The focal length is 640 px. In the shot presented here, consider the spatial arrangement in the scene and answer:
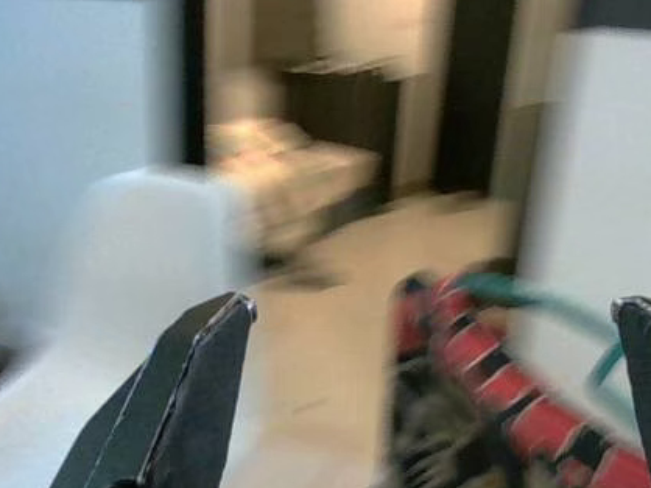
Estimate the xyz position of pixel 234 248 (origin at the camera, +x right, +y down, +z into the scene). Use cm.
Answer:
(-12.3, 0.6, 87.2)

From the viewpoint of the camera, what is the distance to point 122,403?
84 mm

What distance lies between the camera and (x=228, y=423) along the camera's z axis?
99 millimetres

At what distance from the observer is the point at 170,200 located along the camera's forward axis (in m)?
0.88

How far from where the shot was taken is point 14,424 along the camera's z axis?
88.4 centimetres

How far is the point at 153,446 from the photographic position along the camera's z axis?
75 mm

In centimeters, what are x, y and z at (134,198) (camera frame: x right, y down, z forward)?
(-26.2, -6.2, 89.2)

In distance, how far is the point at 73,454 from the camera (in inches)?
3.05

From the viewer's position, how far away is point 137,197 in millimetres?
890

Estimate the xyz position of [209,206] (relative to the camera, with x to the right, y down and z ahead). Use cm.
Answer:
(-15.5, -5.0, 86.3)

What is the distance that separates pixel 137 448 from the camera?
74 millimetres

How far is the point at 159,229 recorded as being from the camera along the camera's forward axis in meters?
0.89
